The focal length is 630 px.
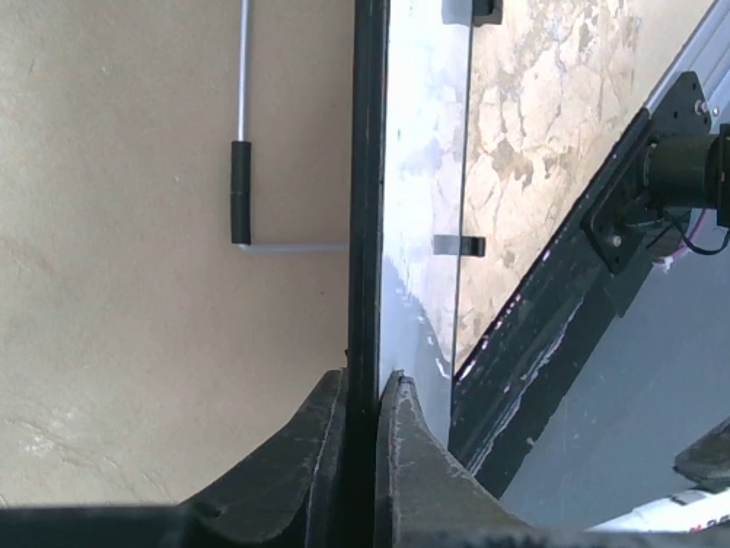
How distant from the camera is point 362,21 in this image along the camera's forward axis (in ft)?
0.350

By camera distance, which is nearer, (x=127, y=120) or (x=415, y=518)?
(x=415, y=518)

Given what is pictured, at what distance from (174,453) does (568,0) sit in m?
0.413

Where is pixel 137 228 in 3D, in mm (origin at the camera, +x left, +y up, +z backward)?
(109, 22, -307)

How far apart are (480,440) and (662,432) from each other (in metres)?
0.293

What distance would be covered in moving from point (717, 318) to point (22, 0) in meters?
0.702

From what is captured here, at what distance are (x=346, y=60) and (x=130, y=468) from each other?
0.814 ft

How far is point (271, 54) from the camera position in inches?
13.09

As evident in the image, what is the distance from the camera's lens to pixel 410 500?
3.08 inches

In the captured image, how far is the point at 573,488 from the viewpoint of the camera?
561mm

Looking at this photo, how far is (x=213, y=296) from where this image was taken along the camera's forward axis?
0.335 m

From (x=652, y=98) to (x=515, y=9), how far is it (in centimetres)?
19.0

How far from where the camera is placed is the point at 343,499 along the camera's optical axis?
0.105 meters

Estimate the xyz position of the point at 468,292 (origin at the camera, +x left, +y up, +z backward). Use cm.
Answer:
(-7.5, -1.3, -44.8)

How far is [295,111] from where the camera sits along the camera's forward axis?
0.346m

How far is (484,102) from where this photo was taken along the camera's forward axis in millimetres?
429

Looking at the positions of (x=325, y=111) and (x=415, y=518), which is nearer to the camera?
(x=415, y=518)

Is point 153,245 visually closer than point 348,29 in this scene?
Yes

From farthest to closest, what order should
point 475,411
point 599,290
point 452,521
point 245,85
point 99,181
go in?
point 599,290 > point 475,411 > point 245,85 > point 99,181 > point 452,521

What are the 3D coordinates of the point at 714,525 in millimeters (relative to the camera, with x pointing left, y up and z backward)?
(-89, -64, -152)

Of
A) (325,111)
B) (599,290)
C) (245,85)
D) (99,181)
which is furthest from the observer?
(599,290)

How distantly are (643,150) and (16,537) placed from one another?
0.571 m

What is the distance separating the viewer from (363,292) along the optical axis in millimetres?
113
